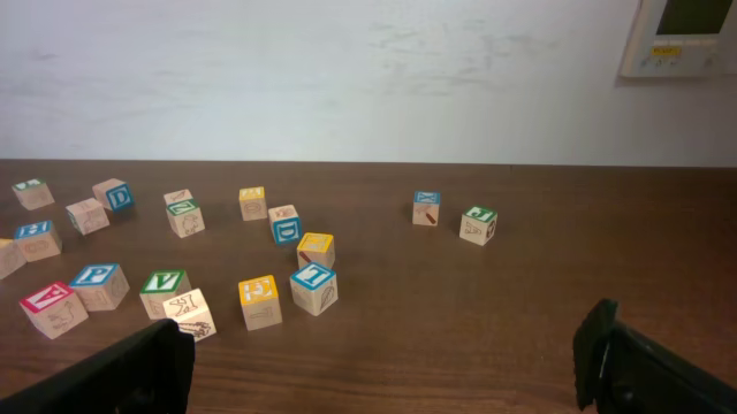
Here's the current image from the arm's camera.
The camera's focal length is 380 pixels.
> If a plate must go to the left of both the cube @ (x=313, y=282) and the block @ (x=52, y=306) in the image, which one must it go beside, the block @ (x=52, y=306) or the cube @ (x=313, y=282)?
the block
> To stop the cube @ (x=313, y=282) from being pushed sideways into the block @ (x=52, y=306), which side of the cube @ (x=313, y=282) should a stopper go on, right or left, as the camera sees it?
left
